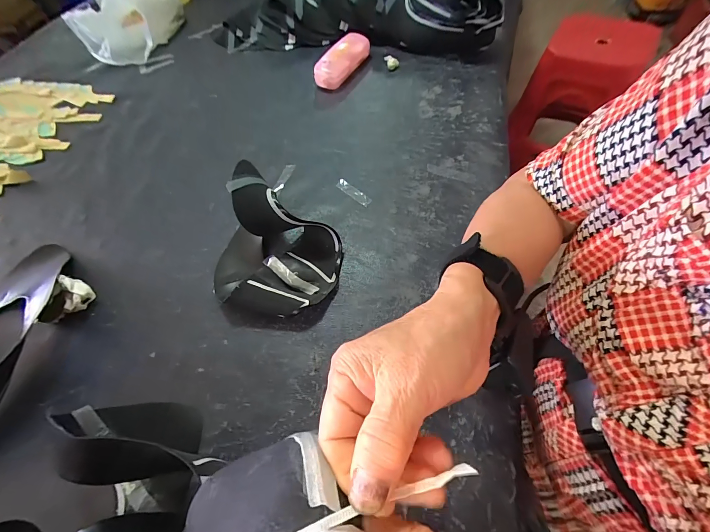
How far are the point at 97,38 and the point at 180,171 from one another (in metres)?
0.443

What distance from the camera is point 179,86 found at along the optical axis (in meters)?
0.607

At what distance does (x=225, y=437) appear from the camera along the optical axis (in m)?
0.316

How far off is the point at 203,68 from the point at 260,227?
0.470 meters

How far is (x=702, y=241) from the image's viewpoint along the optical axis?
15.9 centimetres

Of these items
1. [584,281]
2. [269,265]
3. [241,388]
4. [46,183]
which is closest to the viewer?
[584,281]

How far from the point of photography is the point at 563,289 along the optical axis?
0.879 feet

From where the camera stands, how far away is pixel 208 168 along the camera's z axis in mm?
504

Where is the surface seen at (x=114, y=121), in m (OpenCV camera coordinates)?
(-0.442, -0.267, 0.591)

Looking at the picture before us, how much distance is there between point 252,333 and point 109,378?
0.527 ft

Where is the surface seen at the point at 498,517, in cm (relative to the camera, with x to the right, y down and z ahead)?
(11.9, 20.9, 26.6)

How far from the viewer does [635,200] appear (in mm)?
209

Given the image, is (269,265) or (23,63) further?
(23,63)

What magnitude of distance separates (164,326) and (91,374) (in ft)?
0.284

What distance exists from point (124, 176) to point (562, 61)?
1.103 m

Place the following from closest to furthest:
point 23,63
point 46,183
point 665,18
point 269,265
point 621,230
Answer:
1. point 621,230
2. point 269,265
3. point 46,183
4. point 23,63
5. point 665,18

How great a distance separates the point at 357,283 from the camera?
39.3 centimetres

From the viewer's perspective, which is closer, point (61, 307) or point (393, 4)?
point (61, 307)

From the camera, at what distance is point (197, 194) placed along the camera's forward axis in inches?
18.89

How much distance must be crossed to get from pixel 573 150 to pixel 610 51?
98.6 cm

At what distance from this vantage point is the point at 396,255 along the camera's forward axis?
40.6cm

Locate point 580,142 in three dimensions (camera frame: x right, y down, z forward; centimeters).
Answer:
(17.1, -9.4, 24.2)

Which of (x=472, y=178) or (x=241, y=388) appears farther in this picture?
(x=472, y=178)
